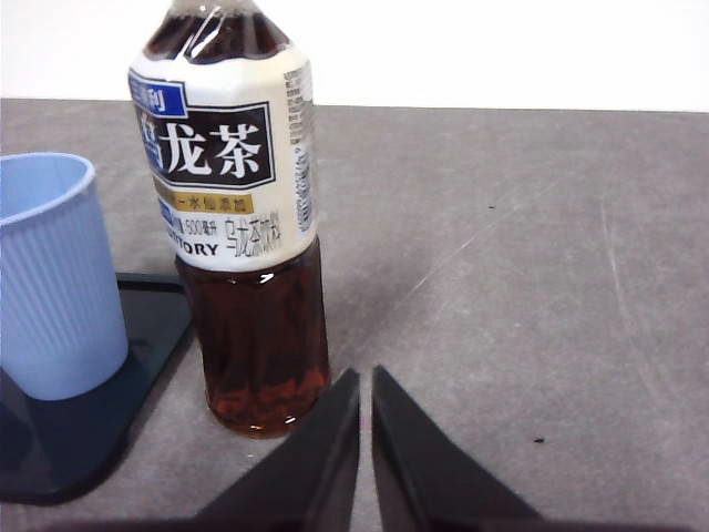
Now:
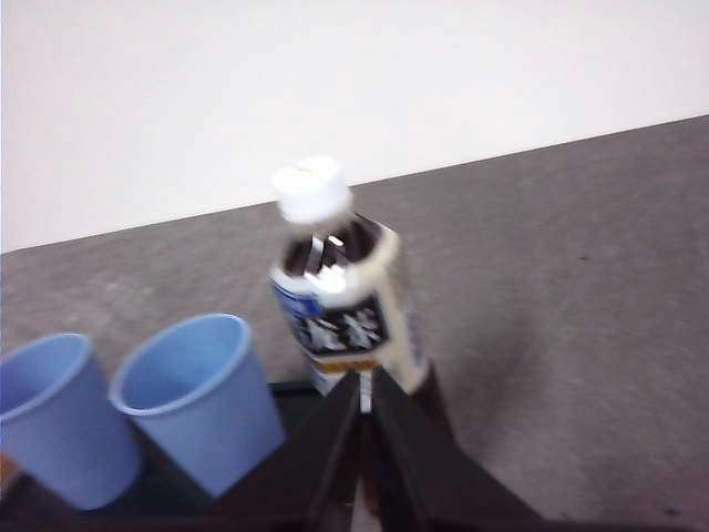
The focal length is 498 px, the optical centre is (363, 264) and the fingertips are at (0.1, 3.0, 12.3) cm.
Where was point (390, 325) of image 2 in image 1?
[278, 159]
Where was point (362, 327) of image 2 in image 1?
[240, 148]
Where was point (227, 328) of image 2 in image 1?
[69, 168]
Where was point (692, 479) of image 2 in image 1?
[564, 412]
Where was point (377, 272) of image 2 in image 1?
[274, 79]
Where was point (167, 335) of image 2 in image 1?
out of view
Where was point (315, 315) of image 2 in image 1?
[179, 117]
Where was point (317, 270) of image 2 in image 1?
[193, 55]
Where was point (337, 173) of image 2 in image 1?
out of view
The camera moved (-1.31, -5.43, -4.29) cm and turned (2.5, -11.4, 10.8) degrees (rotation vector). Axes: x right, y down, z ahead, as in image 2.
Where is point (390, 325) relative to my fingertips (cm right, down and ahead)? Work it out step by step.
Same point in image 1: (278, 159)
Lens distortion: small
Corrected for the turn = (278, 159) rotated by (-2.5, 11.4, -10.8) degrees = (362, 191)
Parallax in y = 191 - 325 = -134 px
Pixels from centre = 191 - 264 = -73 px
Depth = (focal length · move down - pixels from centre · move ahead) / parallax = (498 · (-5.43) - (-73) · (-4.29)) / (-134) = (-2704.14 - 313.17) / (-134) = -3017.31 / (-134) = 22.5 cm
Right of the camera = (x - centre x) · depth / focal length = (390 - 363) · 22.5 / 498 = 1.2 cm
Down from the camera = (y - centre y) · depth / focal length = (325 - 264) · 22.5 / 498 = 2.8 cm
Offset = (right, down, depth) - fingertips = (1.2, 2.8, 22.5) - (0.1, 3.0, 12.3) = (1.1, -0.2, 10.2) cm
If I closed now, would that point be between the fingertips? no
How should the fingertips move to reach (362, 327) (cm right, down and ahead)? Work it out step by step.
Same point in image 1: (240, 148)
Lens distortion: small
Corrected for the turn = (240, 148) rotated by (-2.5, 11.4, -10.8) degrees = (325, 189)
Parallax in y = 189 - 327 = -138 px
Pixels from centre = 189 - 264 = -75 px
Depth = (focal length · move down - pixels from centre · move ahead) / parallax = (498 · (-5.43) - (-75) · (-4.29)) / (-138) = (-2704.14 - 321.75) / (-138) = -3025.89 / (-138) = 21.9 cm
Right of the camera = (x - centre x) · depth / focal length = (362 - 363) · 21.9 / 498 = 0.0 cm
Down from the camera = (y - centre y) · depth / focal length = (327 - 264) · 21.9 / 498 = 2.8 cm
Offset = (right, down, depth) - fingertips = (0.0, 2.8, 21.9) - (0.1, 3.0, 12.3) = (-0.1, -0.2, 9.6) cm
If I closed now, would that point be between the fingertips? no
